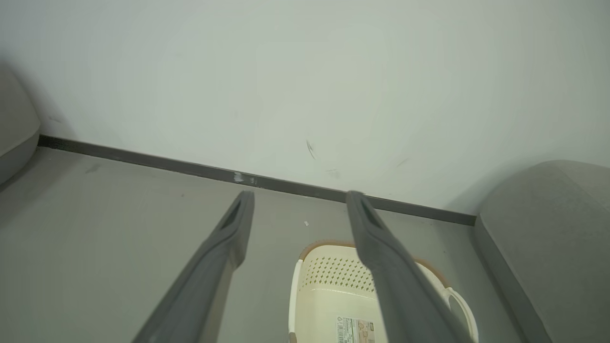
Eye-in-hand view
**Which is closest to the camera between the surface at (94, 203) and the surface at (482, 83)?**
the surface at (482, 83)

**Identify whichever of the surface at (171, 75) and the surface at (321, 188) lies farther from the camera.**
the surface at (321, 188)

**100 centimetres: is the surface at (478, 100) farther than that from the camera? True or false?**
false

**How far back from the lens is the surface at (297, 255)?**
58.0 centimetres

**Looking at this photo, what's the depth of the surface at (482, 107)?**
52.5 centimetres

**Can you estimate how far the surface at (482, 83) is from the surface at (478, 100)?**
3.9 centimetres

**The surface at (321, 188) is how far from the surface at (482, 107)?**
45.3 centimetres

